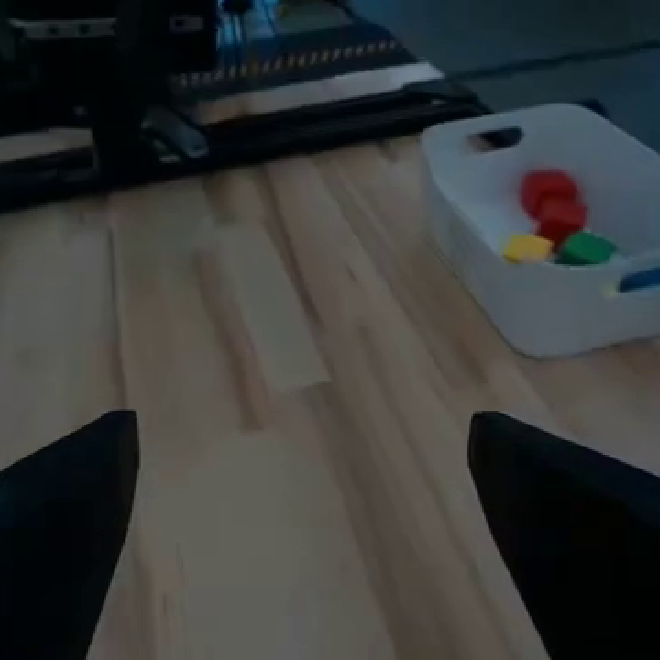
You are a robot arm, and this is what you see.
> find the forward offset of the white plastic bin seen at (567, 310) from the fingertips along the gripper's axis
0.242 metres.
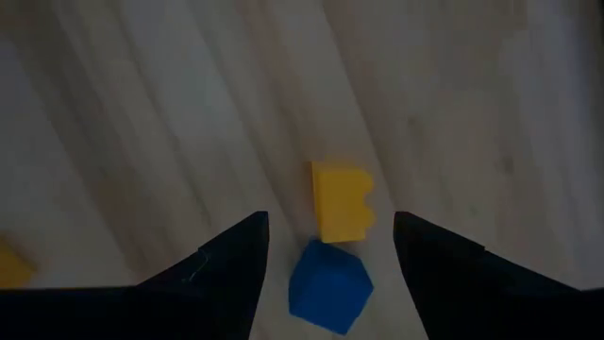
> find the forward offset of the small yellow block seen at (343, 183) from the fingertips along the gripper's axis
0.025 metres.
